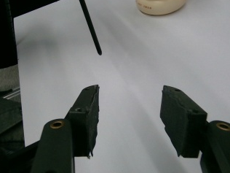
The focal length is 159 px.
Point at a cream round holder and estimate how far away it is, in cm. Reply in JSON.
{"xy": [158, 6], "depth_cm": 29.6}
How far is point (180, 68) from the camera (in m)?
0.226
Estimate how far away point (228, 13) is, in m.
0.277
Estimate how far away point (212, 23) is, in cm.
27.1
